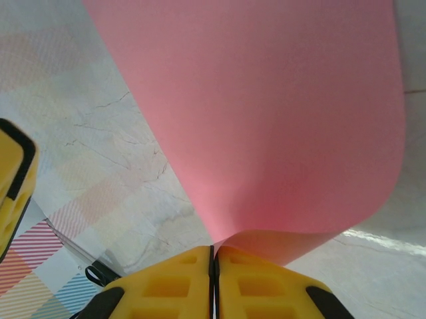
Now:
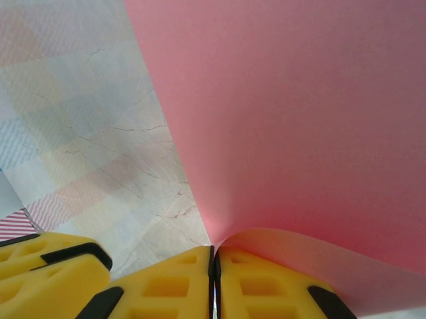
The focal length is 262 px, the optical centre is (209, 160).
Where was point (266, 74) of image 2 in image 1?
[183, 22]
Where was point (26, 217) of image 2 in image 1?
[49, 227]
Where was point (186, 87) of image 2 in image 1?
[136, 51]
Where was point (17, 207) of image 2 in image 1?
[40, 217]
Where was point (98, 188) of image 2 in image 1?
[97, 172]
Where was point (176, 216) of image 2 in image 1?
[157, 177]
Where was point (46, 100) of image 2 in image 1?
[43, 97]
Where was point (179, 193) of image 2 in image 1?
[154, 152]
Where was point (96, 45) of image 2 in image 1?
[69, 34]
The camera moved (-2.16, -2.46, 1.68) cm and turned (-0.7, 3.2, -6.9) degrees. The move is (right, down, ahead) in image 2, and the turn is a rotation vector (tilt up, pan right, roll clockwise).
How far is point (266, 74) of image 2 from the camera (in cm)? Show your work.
In image 1: (183, 22)
Lens distortion: small
Without the rotation = (183, 22) rotated by (0.7, -3.2, 6.9) degrees = (185, 14)
Disparity in x = 185 - 266 = -81 px
Pixels from centre = 185 - 209 = -24 px
Depth = (focal length × move right - pixels from centre × move ahead) / disparity = (262 × (-2.16) - (-24) × 1.68) / (-81) = (-565.92 - (-40.32)) / (-81) = -525.6 / (-81) = 6.5 cm
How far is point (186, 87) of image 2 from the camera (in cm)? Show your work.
In image 1: (136, 51)
Lens distortion: small
Without the rotation = (136, 51) rotated by (0.7, -3.2, 6.9) degrees = (134, 36)
Disparity in x = 134 - 186 = -52 px
Pixels from centre = 134 - 209 = -75 px
Depth = (focal length × move right - pixels from centre × move ahead) / disparity = (262 × (-2.16) - (-75) × 1.68) / (-52) = (-565.92 - (-126)) / (-52) = -439.92 / (-52) = 8.5 cm
